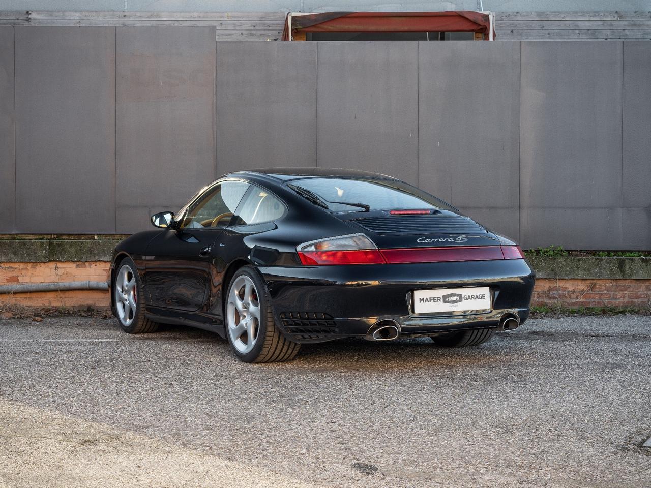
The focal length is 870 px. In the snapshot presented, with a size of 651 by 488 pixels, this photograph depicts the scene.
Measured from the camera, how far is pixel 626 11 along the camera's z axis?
11.9 m

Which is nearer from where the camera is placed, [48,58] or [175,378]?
[175,378]

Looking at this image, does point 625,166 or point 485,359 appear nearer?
point 485,359

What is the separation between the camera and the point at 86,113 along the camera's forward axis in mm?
10547

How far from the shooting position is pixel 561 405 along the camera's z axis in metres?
4.50

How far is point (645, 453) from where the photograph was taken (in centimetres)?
365

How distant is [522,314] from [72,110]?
696cm

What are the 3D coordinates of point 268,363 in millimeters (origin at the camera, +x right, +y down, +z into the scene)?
(-372, 779, 5637)

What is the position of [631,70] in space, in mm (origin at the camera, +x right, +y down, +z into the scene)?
(3733, -2116, 10555)

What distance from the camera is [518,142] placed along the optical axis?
1058cm

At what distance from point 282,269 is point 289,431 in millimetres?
1511

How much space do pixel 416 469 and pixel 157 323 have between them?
4.26 meters

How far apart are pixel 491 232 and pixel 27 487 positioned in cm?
346

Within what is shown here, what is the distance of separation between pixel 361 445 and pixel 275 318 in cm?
171

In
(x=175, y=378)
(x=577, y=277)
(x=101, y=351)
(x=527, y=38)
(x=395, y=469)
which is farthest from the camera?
(x=527, y=38)

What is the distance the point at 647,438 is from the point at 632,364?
1951 millimetres

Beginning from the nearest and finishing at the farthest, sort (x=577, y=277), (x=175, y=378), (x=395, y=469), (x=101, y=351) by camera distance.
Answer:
(x=395, y=469) → (x=175, y=378) → (x=101, y=351) → (x=577, y=277)

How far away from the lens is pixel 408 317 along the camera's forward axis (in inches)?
203

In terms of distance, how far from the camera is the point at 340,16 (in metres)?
11.2

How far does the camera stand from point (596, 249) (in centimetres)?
1038

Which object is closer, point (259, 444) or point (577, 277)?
point (259, 444)

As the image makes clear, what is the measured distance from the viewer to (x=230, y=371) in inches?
213

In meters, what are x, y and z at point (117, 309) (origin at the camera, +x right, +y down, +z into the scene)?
(-1.84, 0.58, 7.66)
